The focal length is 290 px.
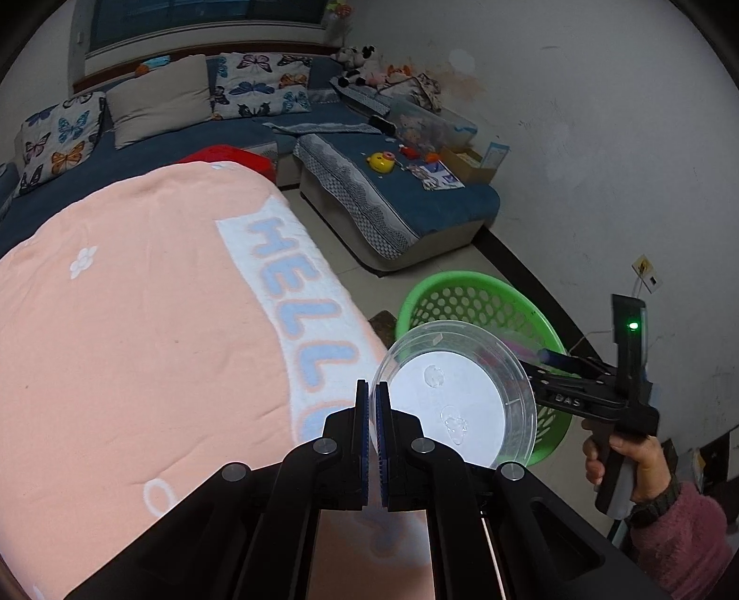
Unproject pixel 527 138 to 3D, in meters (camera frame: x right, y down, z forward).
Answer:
(0.780, -0.814, 1.125)

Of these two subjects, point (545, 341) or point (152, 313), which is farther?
point (545, 341)

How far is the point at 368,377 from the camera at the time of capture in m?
0.227

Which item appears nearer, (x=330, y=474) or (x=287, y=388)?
(x=330, y=474)

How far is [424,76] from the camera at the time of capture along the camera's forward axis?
4.440ft

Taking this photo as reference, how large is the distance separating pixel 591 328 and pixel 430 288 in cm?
135.9

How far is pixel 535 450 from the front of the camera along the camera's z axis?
0.253m

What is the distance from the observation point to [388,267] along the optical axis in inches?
47.14

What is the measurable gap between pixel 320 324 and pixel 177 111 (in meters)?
1.663

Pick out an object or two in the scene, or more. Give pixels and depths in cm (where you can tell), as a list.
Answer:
- green basket (467, 297): 41.7 cm
- clear plastic lid (456, 402)
- blue corner sofa (415, 203): 104.7 cm
- peach blanket (132, 327): 18.7 cm

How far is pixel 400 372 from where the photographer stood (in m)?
0.143

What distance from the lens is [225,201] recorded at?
31.1cm

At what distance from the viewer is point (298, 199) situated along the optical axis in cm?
144.1

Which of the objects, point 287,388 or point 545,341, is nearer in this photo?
point 287,388

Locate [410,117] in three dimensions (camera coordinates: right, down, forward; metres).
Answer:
(0.218, -0.968, 1.310)

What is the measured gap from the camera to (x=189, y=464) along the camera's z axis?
145 mm

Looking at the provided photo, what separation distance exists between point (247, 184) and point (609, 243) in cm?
143.1

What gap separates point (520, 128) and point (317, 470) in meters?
1.598
